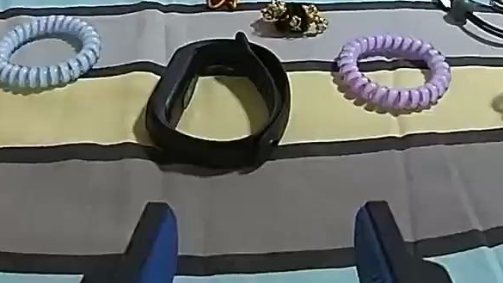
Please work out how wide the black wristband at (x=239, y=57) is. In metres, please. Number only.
0.054
